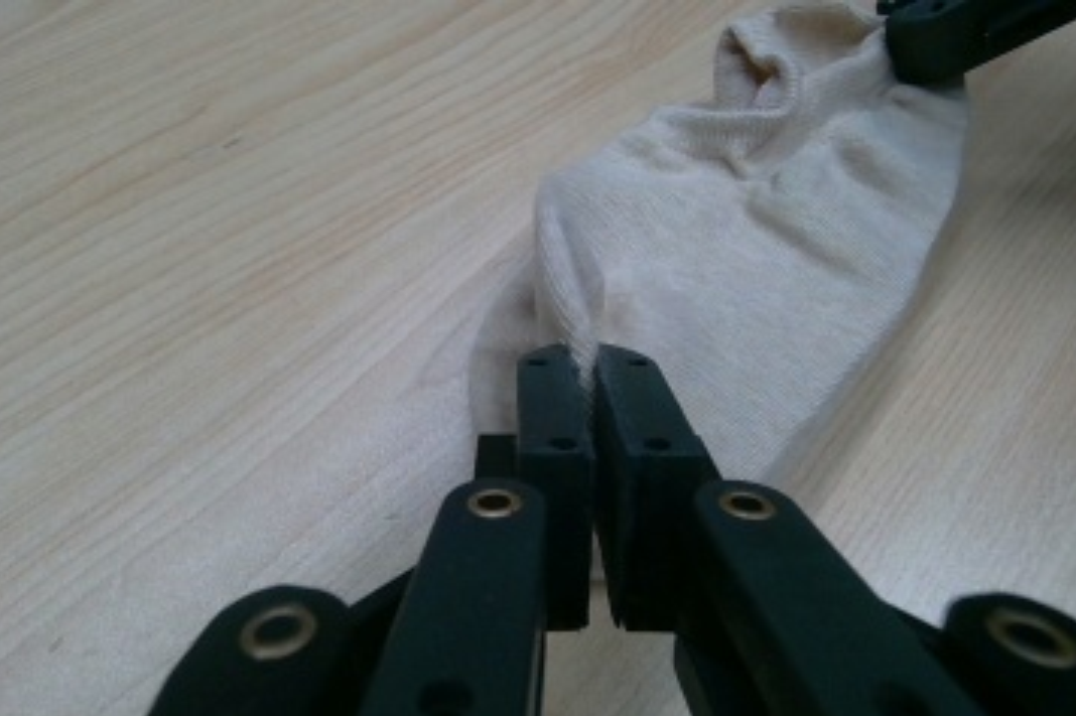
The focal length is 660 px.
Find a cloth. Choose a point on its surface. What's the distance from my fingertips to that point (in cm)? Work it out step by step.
Where the fingertips would meet: pixel (573, 406), depth ~ 11.4 cm
Cloth: pixel (735, 234), depth ~ 17.0 cm
Ahead = object depth - fingertip depth = 17.0 - 11.4 = 5.6 cm
Right of the fingertips ~ 4.7 cm
Down from the fingertips ~ -4.1 cm
Distance = sqrt(ahead**2 + right**2 + down**2) = sqrt(5.6**2 + 4.7**2 + (-4.1)**2) = 8.4 cm
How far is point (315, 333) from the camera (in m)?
0.17
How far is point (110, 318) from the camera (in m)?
0.17
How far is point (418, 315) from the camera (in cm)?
17.0
